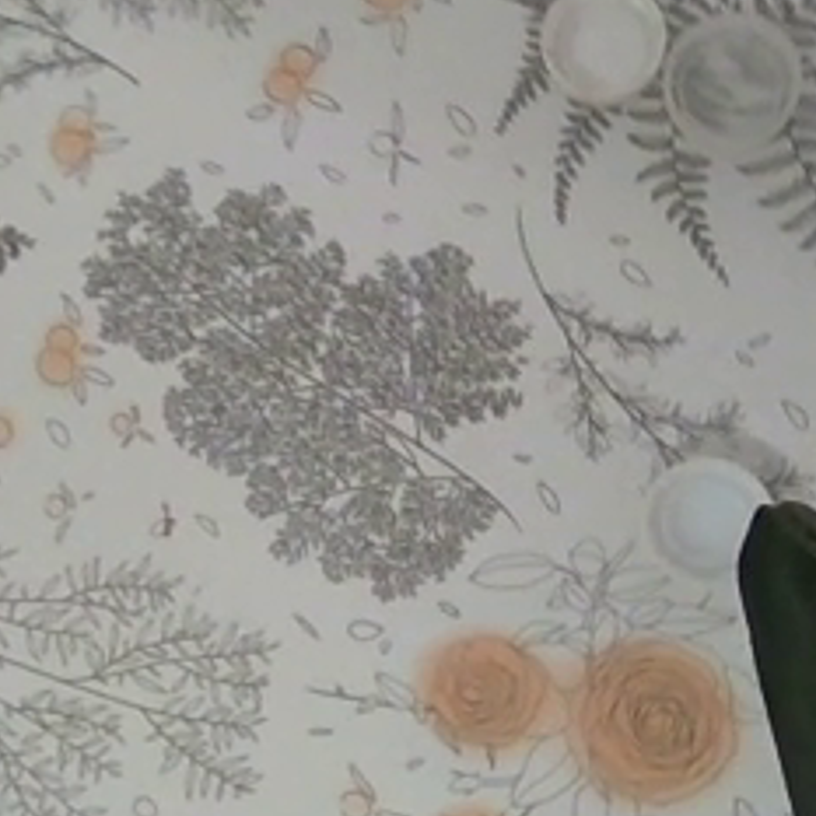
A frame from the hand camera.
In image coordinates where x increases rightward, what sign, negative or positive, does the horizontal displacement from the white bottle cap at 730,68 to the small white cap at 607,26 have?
negative
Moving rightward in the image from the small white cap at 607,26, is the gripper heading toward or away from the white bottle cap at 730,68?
toward
